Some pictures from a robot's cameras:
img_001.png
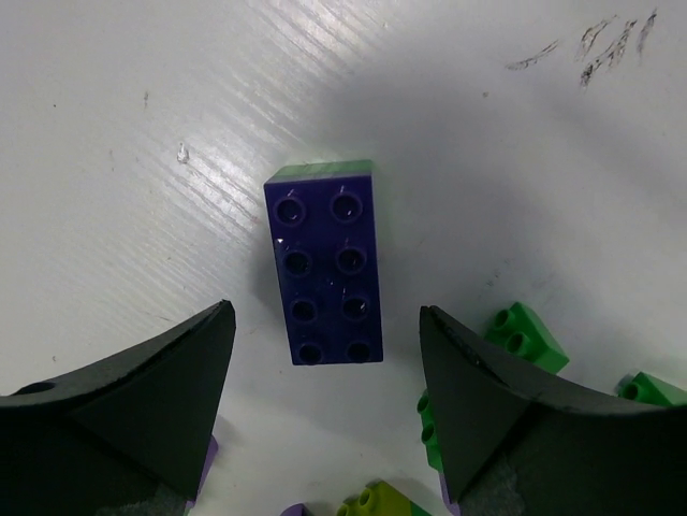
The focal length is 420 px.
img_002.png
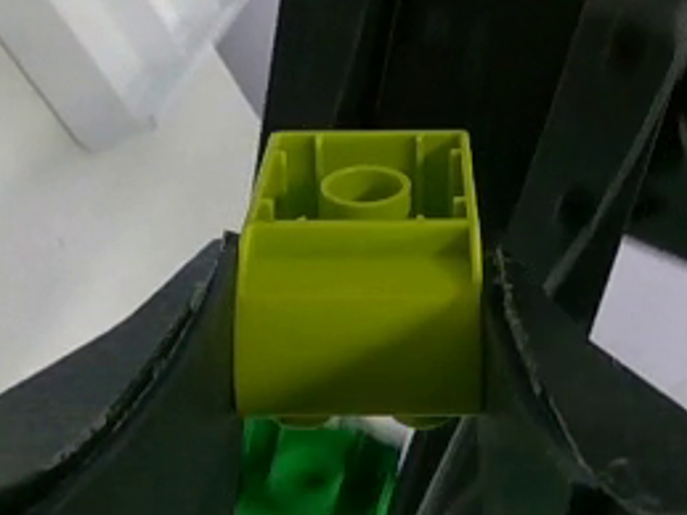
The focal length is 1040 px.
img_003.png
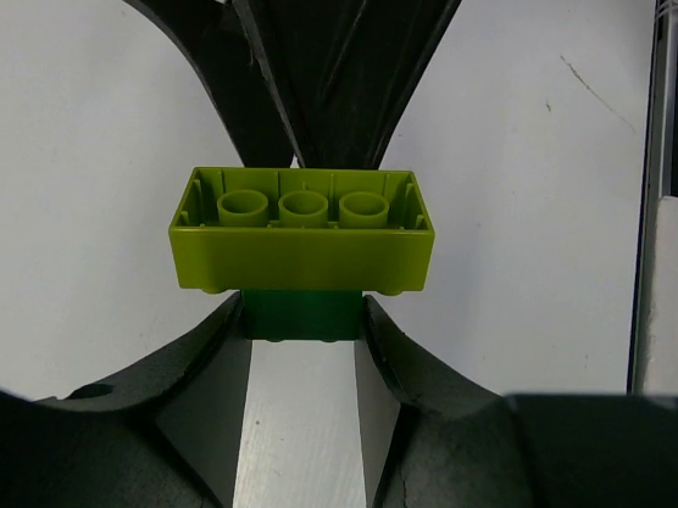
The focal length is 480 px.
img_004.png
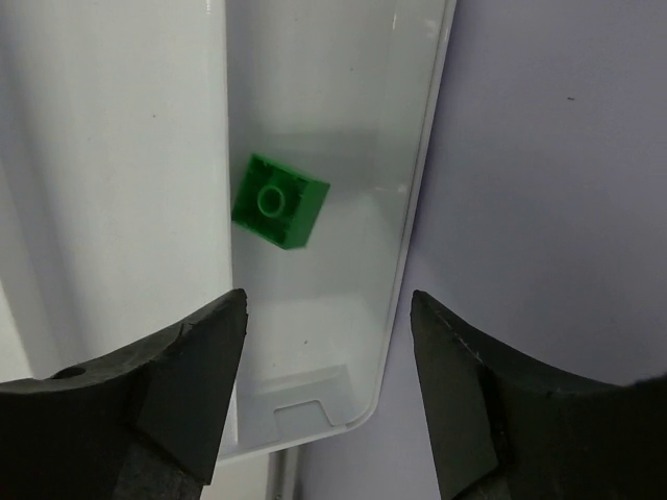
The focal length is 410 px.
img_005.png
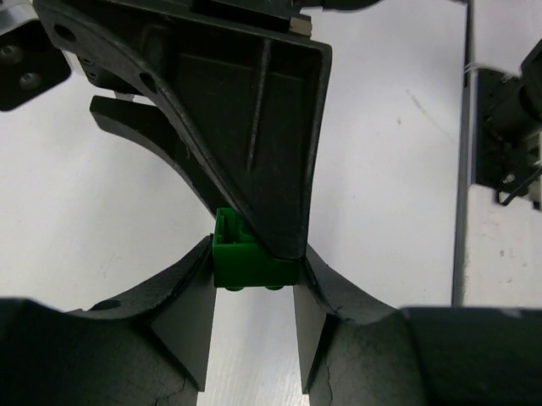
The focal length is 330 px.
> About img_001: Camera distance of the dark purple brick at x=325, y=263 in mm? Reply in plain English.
About 127 mm from the camera.
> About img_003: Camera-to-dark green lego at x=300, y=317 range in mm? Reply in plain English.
I'd estimate 131 mm.
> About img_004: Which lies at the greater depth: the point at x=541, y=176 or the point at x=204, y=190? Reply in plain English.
The point at x=204, y=190, it's more distant.
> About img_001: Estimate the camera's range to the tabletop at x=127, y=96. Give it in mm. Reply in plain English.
Close to 143 mm.
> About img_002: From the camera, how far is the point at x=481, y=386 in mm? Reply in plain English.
Looks like 130 mm.
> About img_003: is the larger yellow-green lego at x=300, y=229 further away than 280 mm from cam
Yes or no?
no
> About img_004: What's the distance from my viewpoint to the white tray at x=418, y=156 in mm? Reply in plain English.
Roughly 179 mm.
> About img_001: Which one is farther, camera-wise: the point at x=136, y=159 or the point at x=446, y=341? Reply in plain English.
The point at x=136, y=159 is the more distant one.
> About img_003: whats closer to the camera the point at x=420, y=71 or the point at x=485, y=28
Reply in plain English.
The point at x=420, y=71 is closer to the camera.
